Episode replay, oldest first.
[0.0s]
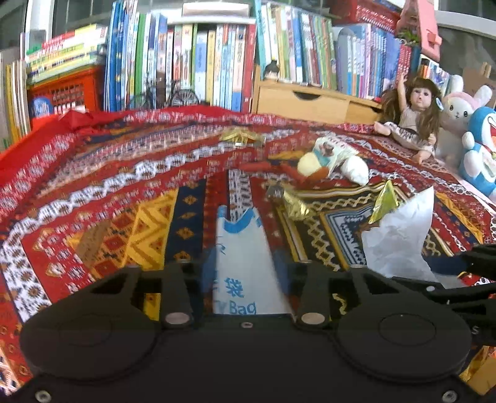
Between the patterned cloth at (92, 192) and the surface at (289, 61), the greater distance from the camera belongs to the surface at (289, 61).
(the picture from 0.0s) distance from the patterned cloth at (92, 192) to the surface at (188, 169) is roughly 5 inches
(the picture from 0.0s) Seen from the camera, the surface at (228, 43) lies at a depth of 18 inches.
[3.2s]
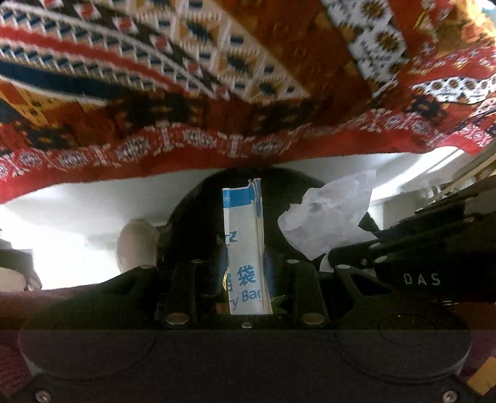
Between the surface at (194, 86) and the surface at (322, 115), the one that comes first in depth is the surface at (194, 86).
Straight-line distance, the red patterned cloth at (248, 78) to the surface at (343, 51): 2 inches.
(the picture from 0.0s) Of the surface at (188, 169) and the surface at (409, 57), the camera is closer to the surface at (188, 169).
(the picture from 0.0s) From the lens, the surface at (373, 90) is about 22 inches away.
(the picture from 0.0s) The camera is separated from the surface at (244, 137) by 16 inches.
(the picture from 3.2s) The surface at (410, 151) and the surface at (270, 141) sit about 9 inches from each other.
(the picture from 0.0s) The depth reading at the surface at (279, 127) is 19 inches.
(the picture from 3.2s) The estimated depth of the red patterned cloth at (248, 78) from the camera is 5 inches.
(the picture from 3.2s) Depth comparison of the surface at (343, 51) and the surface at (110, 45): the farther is the surface at (343, 51).
